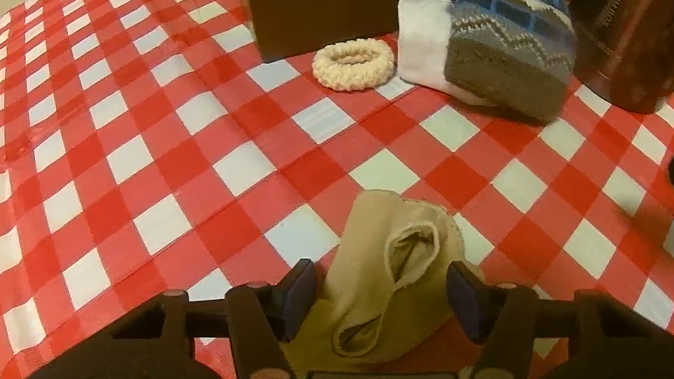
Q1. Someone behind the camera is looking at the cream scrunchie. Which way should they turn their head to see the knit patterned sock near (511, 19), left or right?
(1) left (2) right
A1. 2

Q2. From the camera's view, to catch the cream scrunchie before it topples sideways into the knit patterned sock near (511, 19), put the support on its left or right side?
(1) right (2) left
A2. 1

